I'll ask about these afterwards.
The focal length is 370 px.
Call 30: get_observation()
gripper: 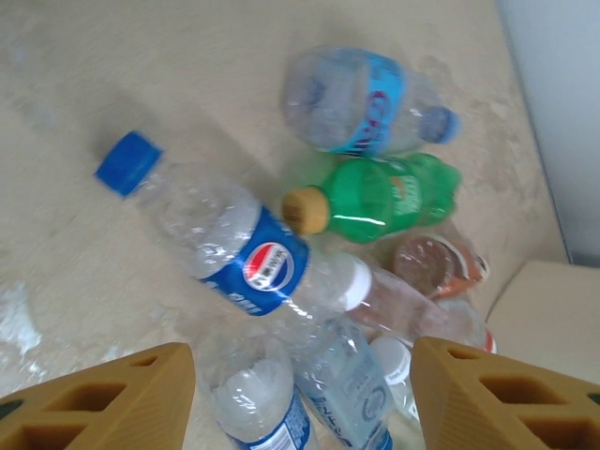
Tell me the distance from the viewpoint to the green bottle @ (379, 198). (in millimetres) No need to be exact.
245
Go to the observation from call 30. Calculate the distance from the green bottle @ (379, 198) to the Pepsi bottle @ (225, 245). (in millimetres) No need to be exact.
113
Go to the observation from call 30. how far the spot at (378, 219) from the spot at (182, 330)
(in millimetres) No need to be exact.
146
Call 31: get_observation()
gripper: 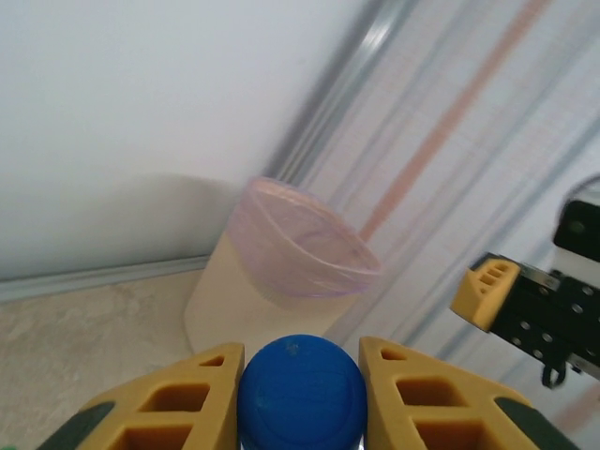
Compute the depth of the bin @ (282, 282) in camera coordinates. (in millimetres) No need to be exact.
527
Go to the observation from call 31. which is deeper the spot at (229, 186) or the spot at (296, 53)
spot at (229, 186)
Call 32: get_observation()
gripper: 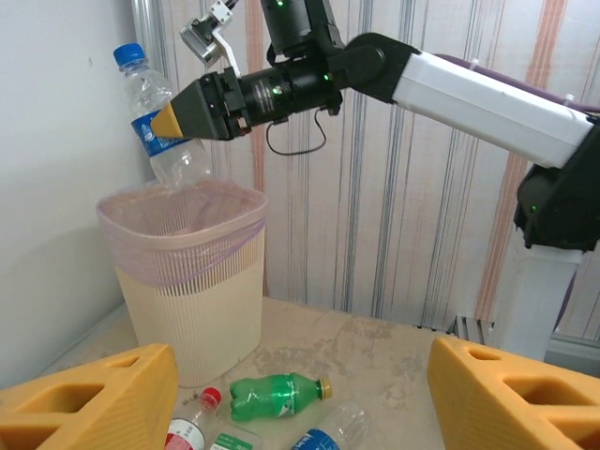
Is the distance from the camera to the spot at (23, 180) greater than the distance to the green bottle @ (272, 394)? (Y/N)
Y
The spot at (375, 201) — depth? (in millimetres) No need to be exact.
785
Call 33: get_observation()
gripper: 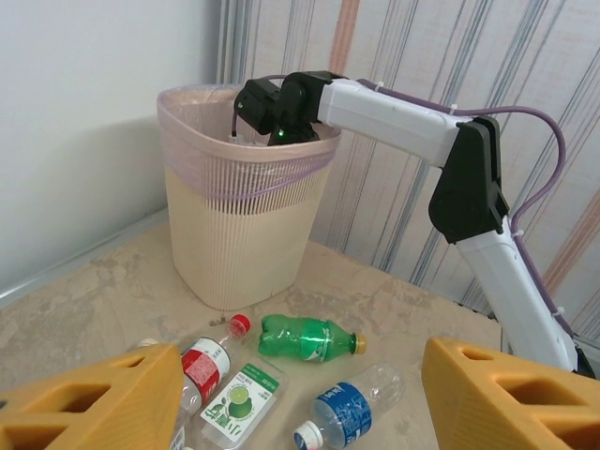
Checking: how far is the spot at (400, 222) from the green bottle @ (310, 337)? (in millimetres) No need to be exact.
376
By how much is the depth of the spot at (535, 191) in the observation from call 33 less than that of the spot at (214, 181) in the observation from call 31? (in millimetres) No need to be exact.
216
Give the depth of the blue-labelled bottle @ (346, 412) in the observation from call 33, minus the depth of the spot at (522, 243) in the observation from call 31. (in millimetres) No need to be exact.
-290
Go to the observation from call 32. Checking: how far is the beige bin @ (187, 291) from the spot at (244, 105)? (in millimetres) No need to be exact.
294
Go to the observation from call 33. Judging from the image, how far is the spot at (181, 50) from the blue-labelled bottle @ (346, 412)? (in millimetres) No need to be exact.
751
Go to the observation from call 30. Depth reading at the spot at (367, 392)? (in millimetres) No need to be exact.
273
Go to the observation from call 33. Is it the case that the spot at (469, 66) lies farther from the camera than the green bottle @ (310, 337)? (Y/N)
Y
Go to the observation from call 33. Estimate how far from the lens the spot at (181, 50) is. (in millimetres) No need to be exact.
775
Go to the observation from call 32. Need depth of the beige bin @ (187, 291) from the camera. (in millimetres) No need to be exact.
535
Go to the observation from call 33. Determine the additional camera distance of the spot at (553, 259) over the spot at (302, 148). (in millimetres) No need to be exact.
212
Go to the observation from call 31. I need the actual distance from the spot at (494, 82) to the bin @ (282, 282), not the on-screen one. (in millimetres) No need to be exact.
598
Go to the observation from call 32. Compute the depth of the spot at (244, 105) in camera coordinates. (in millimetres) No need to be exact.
370
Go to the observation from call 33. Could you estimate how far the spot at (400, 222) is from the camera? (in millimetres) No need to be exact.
794
